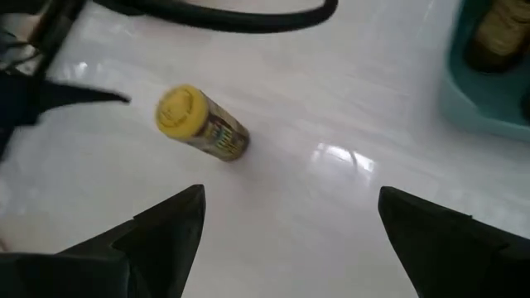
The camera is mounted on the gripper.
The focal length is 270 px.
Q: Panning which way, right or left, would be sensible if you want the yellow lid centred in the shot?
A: left
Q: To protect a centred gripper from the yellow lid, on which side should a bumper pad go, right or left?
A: left
